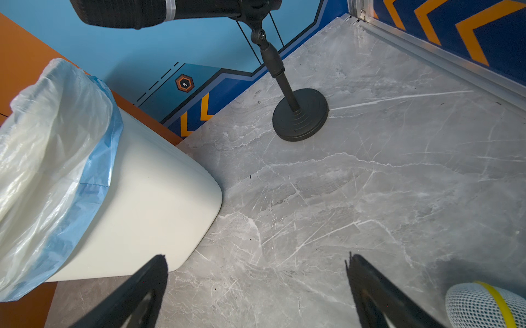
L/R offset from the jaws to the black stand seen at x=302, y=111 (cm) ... 9 right
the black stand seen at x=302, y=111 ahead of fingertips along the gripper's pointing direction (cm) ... 30
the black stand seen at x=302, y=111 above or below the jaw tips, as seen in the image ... above
